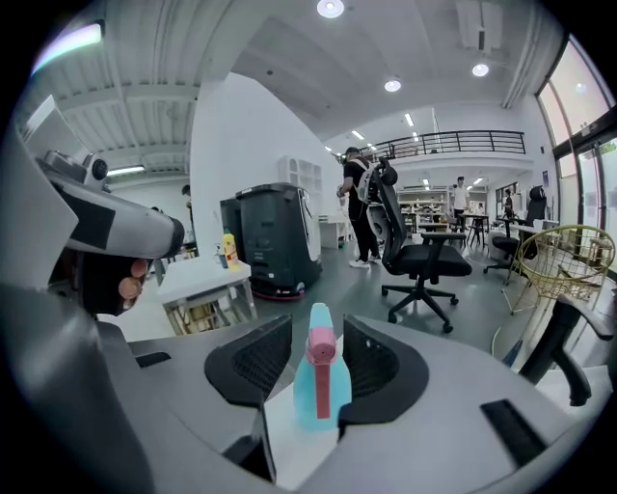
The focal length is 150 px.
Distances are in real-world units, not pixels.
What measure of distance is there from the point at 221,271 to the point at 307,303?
747 mm

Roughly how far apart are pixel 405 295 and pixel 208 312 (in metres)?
1.76

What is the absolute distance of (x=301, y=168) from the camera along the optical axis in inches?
96.60

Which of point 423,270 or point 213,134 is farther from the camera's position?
point 213,134

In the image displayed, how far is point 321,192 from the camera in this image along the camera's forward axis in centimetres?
292.8

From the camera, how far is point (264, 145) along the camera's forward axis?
202.2 centimetres

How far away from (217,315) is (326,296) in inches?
38.57

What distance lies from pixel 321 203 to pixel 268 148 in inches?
56.88

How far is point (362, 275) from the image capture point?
1.66 meters

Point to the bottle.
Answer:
(315, 388)

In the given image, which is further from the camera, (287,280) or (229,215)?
(229,215)

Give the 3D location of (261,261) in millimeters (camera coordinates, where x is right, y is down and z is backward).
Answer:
(-446, 142, -1221)

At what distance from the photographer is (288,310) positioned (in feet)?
3.61

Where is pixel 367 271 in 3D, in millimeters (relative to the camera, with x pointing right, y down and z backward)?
(693, 329, -1764)

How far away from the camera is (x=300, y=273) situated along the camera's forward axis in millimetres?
1268

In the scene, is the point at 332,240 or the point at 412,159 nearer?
the point at 332,240

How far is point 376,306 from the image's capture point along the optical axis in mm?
1069

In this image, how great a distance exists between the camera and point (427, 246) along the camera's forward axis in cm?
93.7
